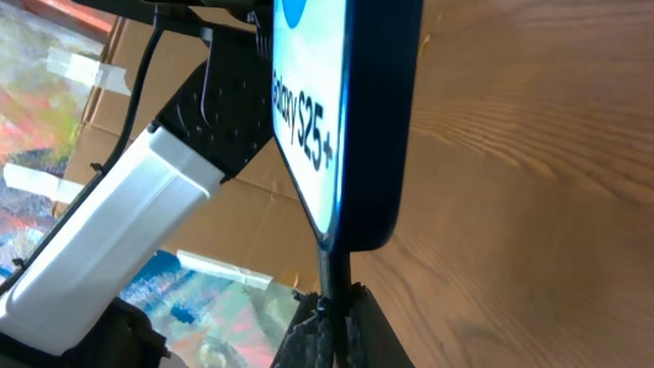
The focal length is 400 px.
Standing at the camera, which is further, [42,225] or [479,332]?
[42,225]

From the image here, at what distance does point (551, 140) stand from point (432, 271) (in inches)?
9.49

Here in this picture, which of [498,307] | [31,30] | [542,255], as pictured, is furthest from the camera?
[31,30]

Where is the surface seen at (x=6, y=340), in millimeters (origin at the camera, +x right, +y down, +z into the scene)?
(-203, 99, 253)

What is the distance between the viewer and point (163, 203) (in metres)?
0.24

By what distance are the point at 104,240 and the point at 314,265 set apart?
765mm

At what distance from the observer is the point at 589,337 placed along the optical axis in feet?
1.17

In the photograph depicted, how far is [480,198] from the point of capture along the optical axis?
0.55 meters

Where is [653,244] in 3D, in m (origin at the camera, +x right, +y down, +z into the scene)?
(0.276, 0.051, 0.336)

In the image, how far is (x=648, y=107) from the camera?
38.2 centimetres

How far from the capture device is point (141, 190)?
0.24 m

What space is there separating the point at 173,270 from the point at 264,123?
803 mm

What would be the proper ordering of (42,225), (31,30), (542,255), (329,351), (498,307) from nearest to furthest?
(329,351) < (542,255) < (498,307) < (31,30) < (42,225)

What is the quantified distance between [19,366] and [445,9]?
926mm

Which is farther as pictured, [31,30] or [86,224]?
[31,30]

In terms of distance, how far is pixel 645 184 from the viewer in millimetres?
359

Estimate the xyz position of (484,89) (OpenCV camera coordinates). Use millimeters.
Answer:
(253, -152, 637)

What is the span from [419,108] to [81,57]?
27.41 inches

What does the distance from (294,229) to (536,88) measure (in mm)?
602

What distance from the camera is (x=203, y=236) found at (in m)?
0.91

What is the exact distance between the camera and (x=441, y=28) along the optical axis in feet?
2.83

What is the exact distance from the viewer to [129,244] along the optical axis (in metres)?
0.25

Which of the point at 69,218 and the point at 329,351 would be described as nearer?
the point at 329,351
